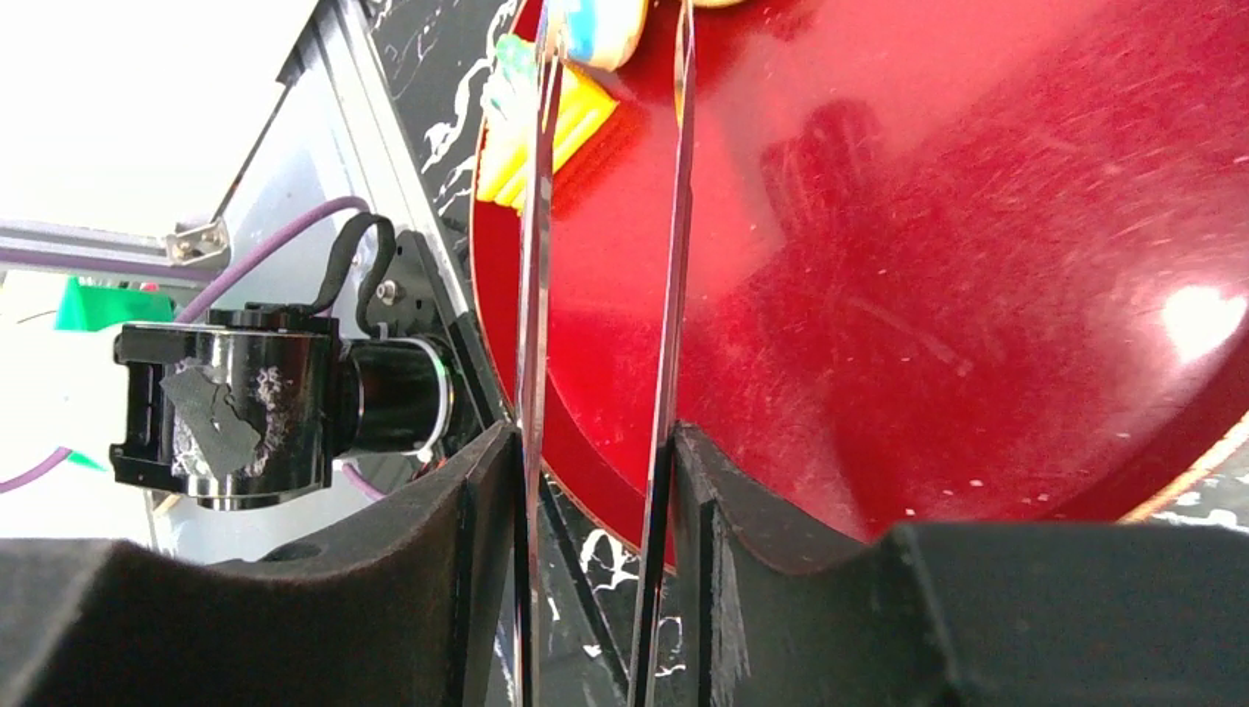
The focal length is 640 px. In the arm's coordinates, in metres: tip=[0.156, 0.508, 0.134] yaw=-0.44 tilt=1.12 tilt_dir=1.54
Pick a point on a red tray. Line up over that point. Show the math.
Red tray: pixel (965, 357)
Where the gripper would land: (788, 429)
Offset right in the picture: about 0.060 m
Offset up in the picture: about 0.022 m
Picture right, in the arm's axes = (cos(yaw), sin(yaw)) = (cos(-0.44), sin(-0.44)) = (0.905, -0.426)
Picture up, in the arm's axes = (-sin(yaw), cos(yaw)) = (0.426, 0.905)
Move = offset right * picture right + offset up * picture up = 0.060 * (0.905, -0.426) + 0.022 * (0.426, 0.905) = (0.064, -0.006) m
New position = tip + move = (0.156, 0.508) + (0.064, -0.006) = (0.220, 0.502) m
Distance to move = sqrt(0.064^2 + (-0.006)^2) = 0.064 m
Lined up already (within 0.02 m)? 0.064 >= 0.02, so no
